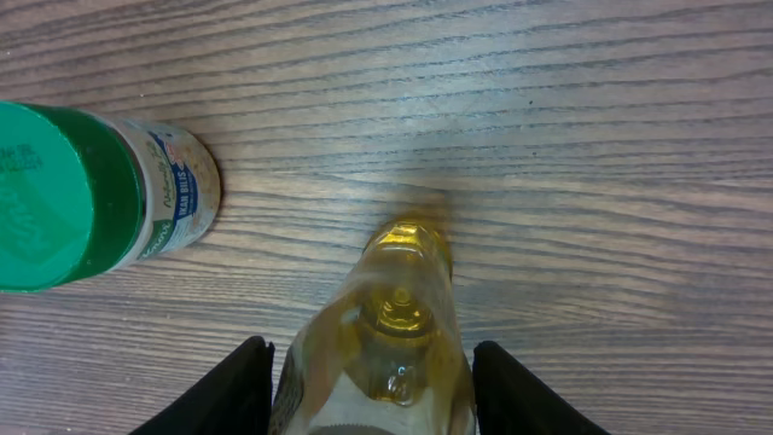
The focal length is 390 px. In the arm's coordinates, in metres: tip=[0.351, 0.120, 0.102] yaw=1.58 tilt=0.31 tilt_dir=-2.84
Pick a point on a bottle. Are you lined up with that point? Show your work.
Bottle: pixel (377, 378)
Spot straight below the gripper: (382, 359)
Offset right in the picture ~ 0.001 m
Offset up in the picture ~ 0.006 m, after correcting for the viewing angle (in raw pixels, the point is below the landing spot)
Picture right, in the arm's axes = (cos(yaw), sin(yaw)) = (cos(1.58), sin(1.58)) = (-0.009, 1.000)
Picture up, in the arm's axes = (-sin(yaw), cos(yaw)) = (-1.000, -0.009)
Move = offset right * picture right + offset up * picture up = 0.001 * (-0.009, 1.000) + 0.006 * (-1.000, -0.009) = (-0.006, 0.001) m
New position = tip + move = (0.351, 0.120) + (-0.006, 0.001) = (0.345, 0.121) m
Length of the move = sqrt((-0.006)**2 + 0.001**2) = 0.006 m
Lined up (within 0.02 m)? 0.006 < 0.02, so yes
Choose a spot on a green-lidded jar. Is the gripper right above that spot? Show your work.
Green-lidded jar: pixel (111, 180)
Spot straight below the gripper: (382, 359)
Offset right in the picture ~ -0.098 m
Offset up in the picture ~ 0.040 m
Picture right, in the arm's axes = (cos(yaw), sin(yaw)) = (cos(1.58), sin(1.58)) = (-0.009, 1.000)
Picture up, in the arm's axes = (-sin(yaw), cos(yaw)) = (-1.000, -0.009)
Move = offset right * picture right + offset up * picture up = -0.098 * (-0.009, 1.000) + 0.040 * (-1.000, -0.009) = (-0.039, -0.098) m
New position = tip + move = (0.351, 0.120) + (-0.039, -0.098) = (0.312, 0.022) m
Length of the move = sqrt((-0.039)**2 + (-0.098)**2) = 0.105 m
Lined up (within 0.02 m)? 0.105 >= 0.02, so no
